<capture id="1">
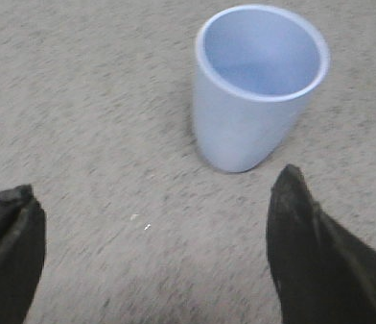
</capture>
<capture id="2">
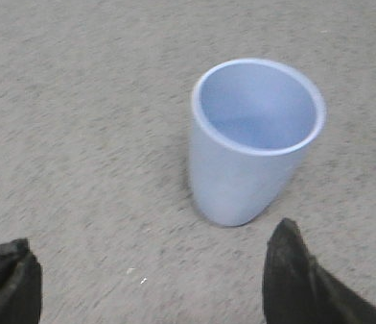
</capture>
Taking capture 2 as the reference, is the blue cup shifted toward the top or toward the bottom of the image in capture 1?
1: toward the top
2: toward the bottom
1

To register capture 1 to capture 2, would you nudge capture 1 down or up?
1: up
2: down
2

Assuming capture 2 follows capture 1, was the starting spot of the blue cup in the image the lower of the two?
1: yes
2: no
2

